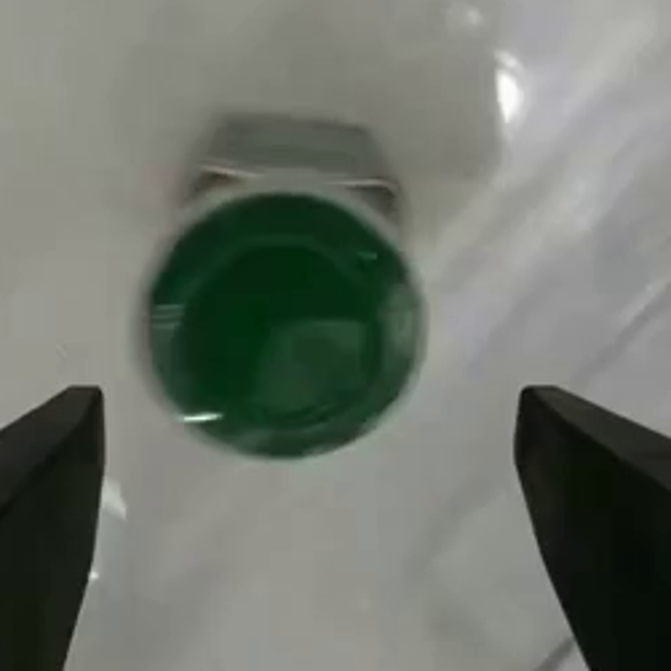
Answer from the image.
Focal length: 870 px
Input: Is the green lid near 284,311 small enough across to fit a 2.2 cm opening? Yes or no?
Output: no
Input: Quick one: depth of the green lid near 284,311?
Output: 0.138 m
